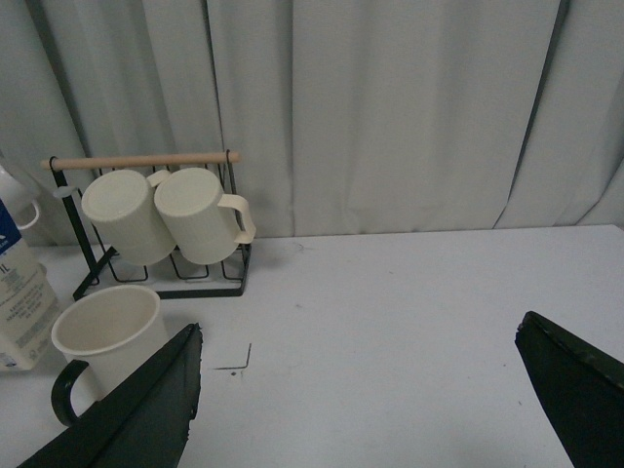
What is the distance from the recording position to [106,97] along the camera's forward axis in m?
0.486

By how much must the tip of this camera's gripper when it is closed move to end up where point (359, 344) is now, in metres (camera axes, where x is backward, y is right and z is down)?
(-0.343, 0.046, 0.099)

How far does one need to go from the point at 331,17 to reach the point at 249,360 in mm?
401

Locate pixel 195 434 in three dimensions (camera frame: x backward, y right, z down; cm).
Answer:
(-35.5, -10.8, 18.0)

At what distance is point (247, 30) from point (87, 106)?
0.789ft

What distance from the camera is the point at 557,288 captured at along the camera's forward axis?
52.1 cm

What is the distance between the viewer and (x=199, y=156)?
480 millimetres

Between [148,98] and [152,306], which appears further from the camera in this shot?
[148,98]

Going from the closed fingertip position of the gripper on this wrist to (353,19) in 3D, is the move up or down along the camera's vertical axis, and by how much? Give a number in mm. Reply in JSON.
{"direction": "up", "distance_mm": 279}

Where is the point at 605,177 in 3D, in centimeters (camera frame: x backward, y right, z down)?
(-59.6, 45.5, -9.4)

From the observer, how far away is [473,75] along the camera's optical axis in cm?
49.3

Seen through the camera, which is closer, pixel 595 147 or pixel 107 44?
pixel 107 44

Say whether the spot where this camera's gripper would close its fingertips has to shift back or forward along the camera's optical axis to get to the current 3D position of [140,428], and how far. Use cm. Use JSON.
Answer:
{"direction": "back", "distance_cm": 3.0}

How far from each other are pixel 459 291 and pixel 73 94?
574mm

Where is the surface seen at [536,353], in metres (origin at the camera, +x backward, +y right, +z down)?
(-0.092, 0.053, 0.027)

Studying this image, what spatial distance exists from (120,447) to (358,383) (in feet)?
1.184

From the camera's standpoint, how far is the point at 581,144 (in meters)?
0.547

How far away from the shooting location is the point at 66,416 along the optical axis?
31.5 cm

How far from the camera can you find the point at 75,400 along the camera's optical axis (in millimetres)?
387

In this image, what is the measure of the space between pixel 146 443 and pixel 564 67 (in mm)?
593

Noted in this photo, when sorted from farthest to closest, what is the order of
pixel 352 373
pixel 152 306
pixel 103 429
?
pixel 352 373, pixel 152 306, pixel 103 429

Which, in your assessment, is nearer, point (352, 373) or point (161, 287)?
point (352, 373)

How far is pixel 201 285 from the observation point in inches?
21.02

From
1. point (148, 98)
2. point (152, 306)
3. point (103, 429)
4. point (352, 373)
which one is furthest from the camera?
point (148, 98)

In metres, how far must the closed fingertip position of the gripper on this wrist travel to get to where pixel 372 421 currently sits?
0.304

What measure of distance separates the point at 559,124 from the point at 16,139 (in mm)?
736

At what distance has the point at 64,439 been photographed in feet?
0.207
